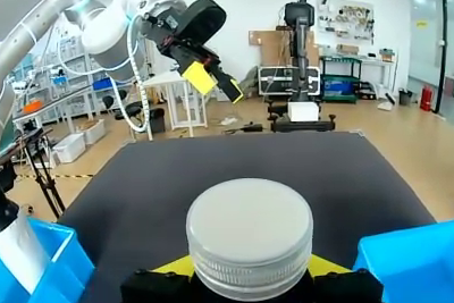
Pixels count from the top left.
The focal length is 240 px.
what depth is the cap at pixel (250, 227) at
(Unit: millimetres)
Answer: 73
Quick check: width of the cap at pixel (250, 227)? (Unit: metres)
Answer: 0.039
